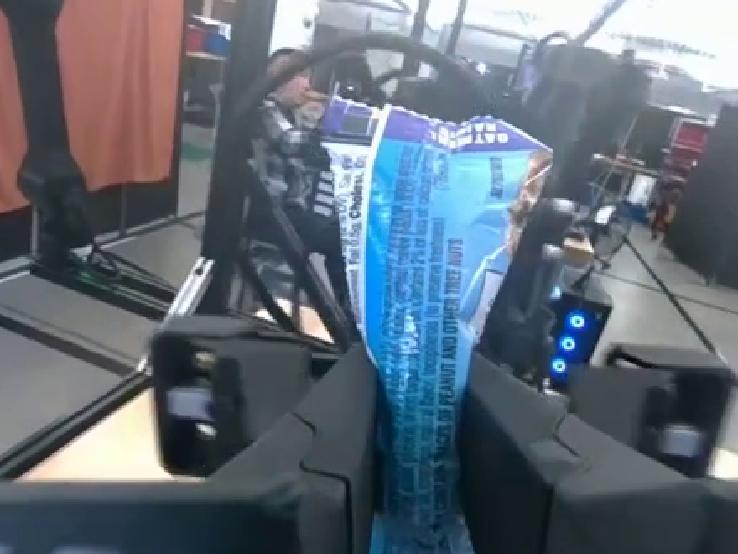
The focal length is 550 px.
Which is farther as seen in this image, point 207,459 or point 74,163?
point 74,163

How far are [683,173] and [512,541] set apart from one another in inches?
223.05

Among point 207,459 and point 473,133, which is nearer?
point 473,133

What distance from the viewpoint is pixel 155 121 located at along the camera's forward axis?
2.876 meters

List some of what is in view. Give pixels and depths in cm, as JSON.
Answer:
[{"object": "blue bar", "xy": [426, 235], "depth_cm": 9.3}]

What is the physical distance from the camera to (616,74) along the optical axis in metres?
0.381

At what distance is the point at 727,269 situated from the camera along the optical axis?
4667mm

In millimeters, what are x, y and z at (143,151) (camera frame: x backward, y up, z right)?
(-2868, 659, -1190)

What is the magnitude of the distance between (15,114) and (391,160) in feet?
8.103

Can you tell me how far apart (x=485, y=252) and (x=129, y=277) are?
735 millimetres

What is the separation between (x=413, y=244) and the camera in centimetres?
9.3

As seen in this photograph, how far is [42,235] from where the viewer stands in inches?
27.65

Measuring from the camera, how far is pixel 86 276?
0.720m

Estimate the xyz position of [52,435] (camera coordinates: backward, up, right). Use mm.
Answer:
(-468, -138, -275)

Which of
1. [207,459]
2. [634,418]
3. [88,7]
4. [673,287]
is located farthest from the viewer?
[673,287]

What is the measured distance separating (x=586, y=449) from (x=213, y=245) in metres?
0.613

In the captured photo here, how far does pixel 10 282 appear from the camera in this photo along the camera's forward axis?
2258mm

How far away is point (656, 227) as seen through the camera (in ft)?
17.091
